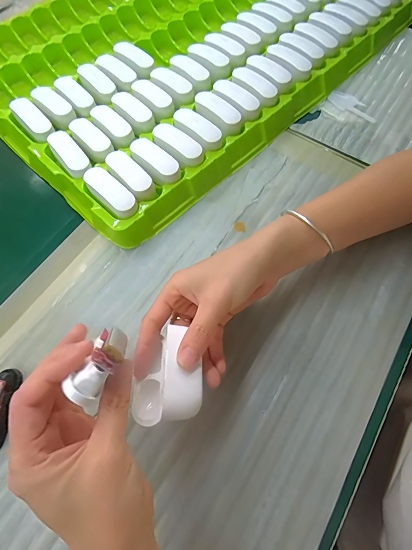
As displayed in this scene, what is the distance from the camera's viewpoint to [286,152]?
0.373m

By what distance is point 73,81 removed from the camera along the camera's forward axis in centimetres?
38.6

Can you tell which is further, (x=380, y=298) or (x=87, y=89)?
(x=87, y=89)

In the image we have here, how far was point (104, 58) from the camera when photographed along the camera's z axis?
400mm

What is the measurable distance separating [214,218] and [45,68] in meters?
0.329

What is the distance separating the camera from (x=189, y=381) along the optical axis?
0.220 m

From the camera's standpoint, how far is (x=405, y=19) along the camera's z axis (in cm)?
45.2

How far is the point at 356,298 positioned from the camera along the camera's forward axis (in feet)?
0.995

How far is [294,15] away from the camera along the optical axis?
0.415 m

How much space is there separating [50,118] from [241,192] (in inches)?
9.27

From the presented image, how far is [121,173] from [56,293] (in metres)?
0.133

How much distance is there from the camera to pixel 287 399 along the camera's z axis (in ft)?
0.898

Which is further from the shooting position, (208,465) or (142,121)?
(142,121)

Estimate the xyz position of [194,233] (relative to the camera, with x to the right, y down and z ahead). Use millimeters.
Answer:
(-12, -44, 338)

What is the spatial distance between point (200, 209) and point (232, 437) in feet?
0.724

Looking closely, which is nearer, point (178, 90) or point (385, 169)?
point (385, 169)

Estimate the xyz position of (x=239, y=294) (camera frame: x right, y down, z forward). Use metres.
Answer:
(0.025, 0.014, 0.237)

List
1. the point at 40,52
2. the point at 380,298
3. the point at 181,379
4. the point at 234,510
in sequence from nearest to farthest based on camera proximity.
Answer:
1. the point at 181,379
2. the point at 234,510
3. the point at 380,298
4. the point at 40,52

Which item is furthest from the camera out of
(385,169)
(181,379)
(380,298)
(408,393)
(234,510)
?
(408,393)

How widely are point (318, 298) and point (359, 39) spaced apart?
1.188 feet

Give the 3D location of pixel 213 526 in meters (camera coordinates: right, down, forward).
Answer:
(0.006, 0.180, 0.243)

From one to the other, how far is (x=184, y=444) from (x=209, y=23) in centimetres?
55.3

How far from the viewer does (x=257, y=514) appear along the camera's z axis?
247 mm
